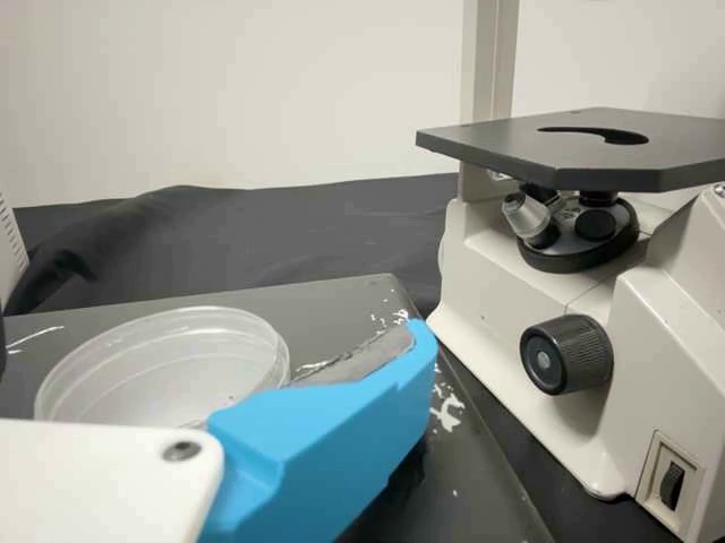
The point at [387, 179]: less than 0.65 meters from camera?
Nope.
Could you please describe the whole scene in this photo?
A clear, shallow round dish sits on a dark grey surface with some whitish marks, partly behind a blue and white gripper. To the right stands a beige microscope with a black stage and a black knob. Dark fabric and a plain pale wall fill the background.
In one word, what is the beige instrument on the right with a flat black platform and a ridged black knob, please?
Microscope
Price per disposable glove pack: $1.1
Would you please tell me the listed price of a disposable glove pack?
$1.1
Do you think the point at [403, 112] or the black slab near [341, 299] is closer to the camera?
The black slab near [341, 299].
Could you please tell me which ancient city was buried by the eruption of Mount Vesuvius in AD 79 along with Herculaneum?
Pompeii
Straight-line distance, the point at [470, 432] to the microscope near [589, 328]? Round it.
0.14 meters.
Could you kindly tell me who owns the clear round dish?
The photo can't show that.
